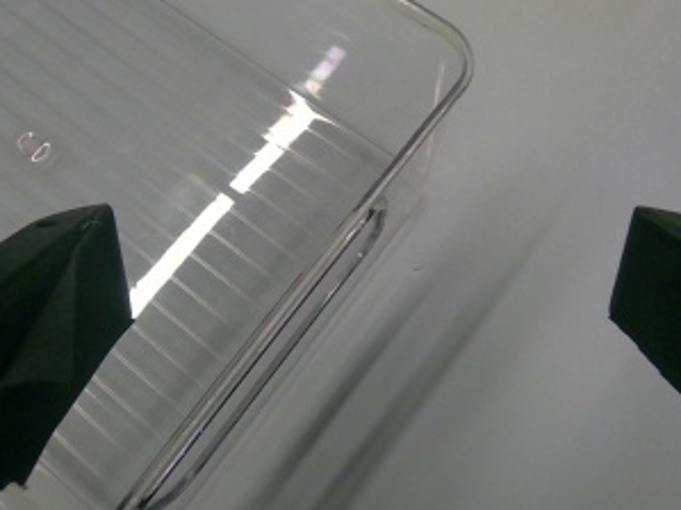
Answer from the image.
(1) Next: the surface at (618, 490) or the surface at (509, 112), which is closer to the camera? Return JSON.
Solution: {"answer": "surface at (618, 490)"}
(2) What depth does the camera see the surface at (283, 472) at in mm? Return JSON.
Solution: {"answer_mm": 157}
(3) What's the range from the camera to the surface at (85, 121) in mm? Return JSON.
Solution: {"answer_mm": 188}
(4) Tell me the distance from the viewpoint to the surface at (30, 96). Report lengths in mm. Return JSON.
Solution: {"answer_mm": 192}
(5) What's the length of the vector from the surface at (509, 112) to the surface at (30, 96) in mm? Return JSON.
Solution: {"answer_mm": 183}
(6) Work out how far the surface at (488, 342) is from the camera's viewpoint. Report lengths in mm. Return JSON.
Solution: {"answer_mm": 164}
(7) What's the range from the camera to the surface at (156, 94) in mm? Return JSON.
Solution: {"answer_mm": 189}
